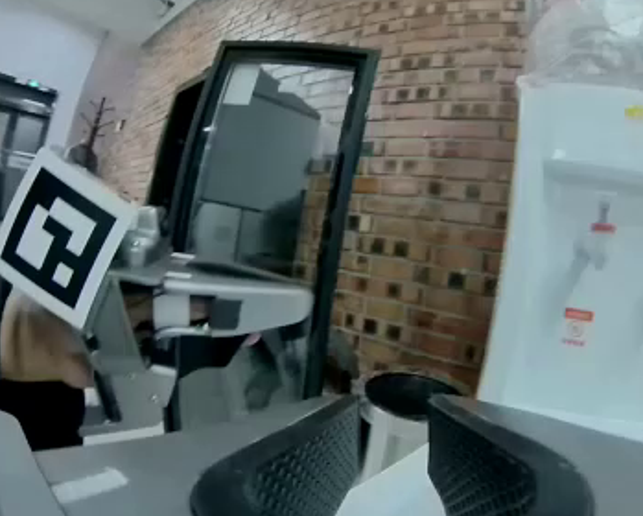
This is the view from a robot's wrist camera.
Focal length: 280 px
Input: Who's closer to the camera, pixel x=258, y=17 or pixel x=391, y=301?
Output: Pixel x=391, y=301.
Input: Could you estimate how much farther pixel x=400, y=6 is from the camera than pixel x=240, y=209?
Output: 16.6 cm.
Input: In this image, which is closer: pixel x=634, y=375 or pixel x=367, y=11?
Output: Pixel x=634, y=375.
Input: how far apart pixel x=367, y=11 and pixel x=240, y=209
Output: 94.1 cm.
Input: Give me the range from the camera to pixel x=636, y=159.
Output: 15.9 cm.
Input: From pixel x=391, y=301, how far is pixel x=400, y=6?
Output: 105.6 cm.
